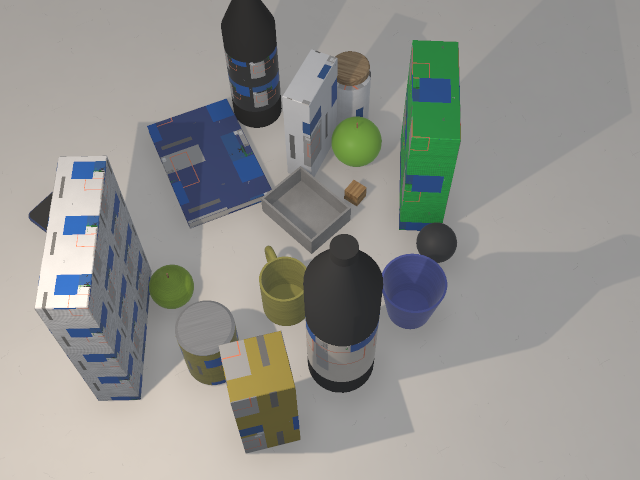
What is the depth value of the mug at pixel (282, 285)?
1191 mm
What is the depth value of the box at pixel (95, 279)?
902 mm
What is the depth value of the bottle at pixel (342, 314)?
912 mm
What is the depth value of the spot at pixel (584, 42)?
1415 mm
